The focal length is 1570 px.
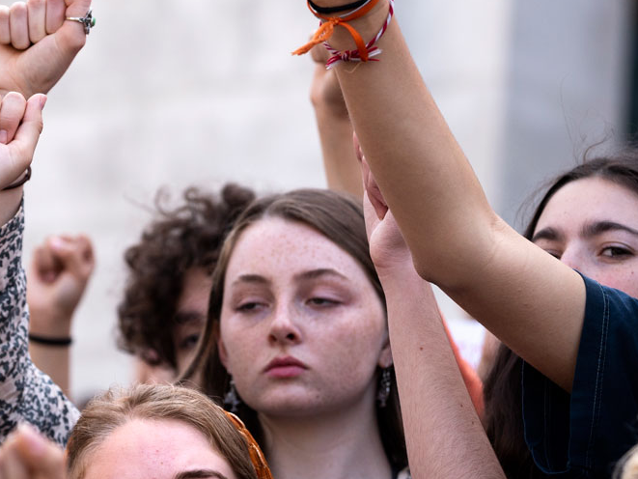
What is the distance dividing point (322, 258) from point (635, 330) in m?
1.19

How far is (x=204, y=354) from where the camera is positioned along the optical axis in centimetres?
352

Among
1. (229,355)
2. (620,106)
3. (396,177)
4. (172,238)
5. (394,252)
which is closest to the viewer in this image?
(396,177)

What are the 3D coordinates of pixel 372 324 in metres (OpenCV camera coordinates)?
(0.11, 0.18, 3.30)

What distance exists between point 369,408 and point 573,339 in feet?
3.86

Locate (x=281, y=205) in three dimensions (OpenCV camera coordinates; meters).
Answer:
(-0.08, -0.07, 3.43)

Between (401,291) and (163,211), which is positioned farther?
(163,211)

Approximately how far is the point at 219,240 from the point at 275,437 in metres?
0.99

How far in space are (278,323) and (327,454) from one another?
30cm

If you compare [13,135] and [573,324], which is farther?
[13,135]

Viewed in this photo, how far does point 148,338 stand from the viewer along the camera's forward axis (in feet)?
14.0

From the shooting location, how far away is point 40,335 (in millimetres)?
4310

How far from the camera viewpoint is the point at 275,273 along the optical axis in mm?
3311

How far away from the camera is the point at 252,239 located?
3412 mm

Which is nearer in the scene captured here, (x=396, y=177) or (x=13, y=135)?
(x=396, y=177)

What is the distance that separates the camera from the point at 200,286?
414 cm

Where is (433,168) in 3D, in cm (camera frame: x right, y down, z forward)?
(16, -10, 214)

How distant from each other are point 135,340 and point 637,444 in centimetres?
231

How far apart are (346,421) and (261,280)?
347 mm

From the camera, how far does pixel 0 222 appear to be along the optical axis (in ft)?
10.3

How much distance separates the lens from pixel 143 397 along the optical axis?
2.92 m

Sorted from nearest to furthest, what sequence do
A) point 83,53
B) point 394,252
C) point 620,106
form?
point 394,252 → point 620,106 → point 83,53

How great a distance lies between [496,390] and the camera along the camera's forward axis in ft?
10.0
